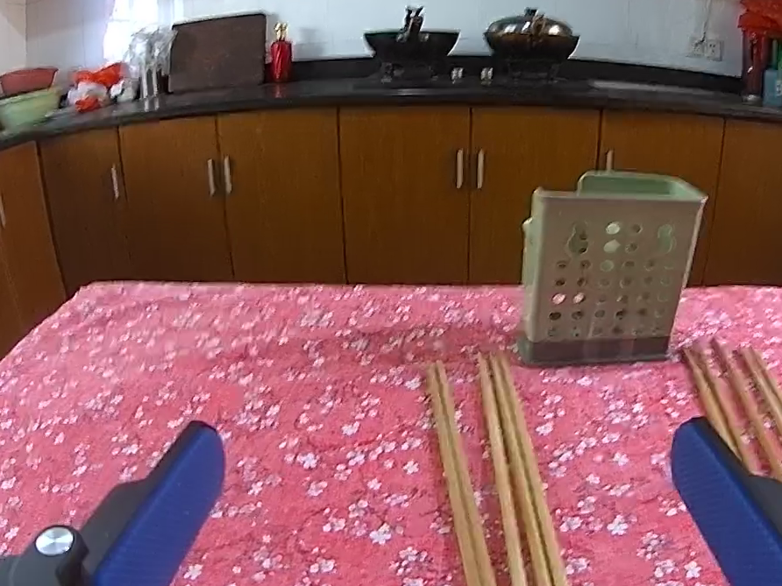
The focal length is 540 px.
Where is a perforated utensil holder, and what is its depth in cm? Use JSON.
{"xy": [607, 249], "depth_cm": 39.0}
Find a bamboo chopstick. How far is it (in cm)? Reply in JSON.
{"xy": [486, 379], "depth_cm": 40.1}
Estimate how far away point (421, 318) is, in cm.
50.0
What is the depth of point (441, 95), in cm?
147.5
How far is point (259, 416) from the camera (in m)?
0.358
